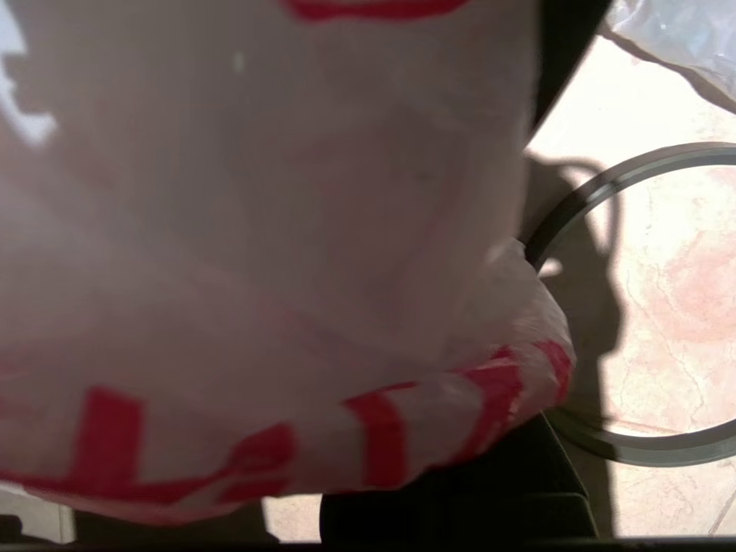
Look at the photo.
Question: Any idea how far the point at (632,379) is from the point at (555,208) in inches?
Answer: 6.2

Question: Any idea how far the point at (683,125) is from the point at (604,225) in inches?
Answer: 3.1

Question: Any idea how far the point at (733,446) is from the point at (681,307) in inches?
Answer: 5.6

Question: What's the distance to the point at (733,446) from the camera position in inches?
Answer: 15.7

Question: Guess how far the point at (700,287) is from the lens. (in inches)
Answer: 14.0

